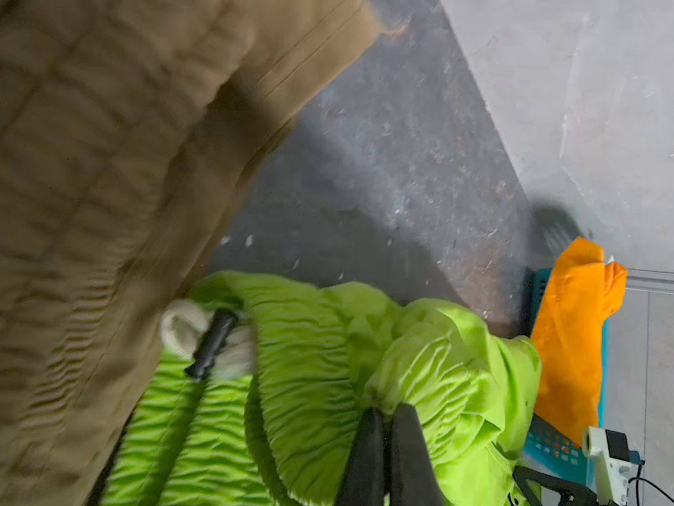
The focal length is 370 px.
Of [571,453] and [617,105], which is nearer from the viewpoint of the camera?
[617,105]

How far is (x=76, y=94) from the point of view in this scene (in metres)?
0.09

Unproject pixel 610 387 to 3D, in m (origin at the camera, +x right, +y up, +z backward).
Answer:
(0.596, -0.272, -0.752)

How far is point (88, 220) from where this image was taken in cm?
10.1

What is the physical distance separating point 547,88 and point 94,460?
0.48 meters

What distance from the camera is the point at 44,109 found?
9.1 centimetres

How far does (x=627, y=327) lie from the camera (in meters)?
0.76

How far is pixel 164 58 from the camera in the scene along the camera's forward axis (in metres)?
0.10

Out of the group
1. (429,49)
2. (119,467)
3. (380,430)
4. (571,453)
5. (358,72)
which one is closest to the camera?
(380,430)

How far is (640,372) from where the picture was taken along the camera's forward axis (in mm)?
724

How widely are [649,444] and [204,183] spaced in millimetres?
937

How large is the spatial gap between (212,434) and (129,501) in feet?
0.10

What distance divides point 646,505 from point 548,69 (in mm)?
790

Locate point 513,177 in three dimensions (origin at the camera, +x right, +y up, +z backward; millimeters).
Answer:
(260, 104, -507)

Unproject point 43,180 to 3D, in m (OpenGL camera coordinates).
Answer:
(-0.066, 0.016, -0.094)

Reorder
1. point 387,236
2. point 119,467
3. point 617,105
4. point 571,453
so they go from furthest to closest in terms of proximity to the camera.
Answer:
point 571,453
point 617,105
point 387,236
point 119,467

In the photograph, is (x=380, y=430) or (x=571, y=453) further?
(x=571, y=453)

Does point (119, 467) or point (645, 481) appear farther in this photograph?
point (645, 481)

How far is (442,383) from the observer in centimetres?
11.4

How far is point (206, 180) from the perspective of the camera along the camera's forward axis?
0.533 ft

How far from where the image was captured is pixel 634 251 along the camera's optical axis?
67.3 centimetres

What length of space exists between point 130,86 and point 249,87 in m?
0.07

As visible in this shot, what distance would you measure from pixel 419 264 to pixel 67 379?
246 mm
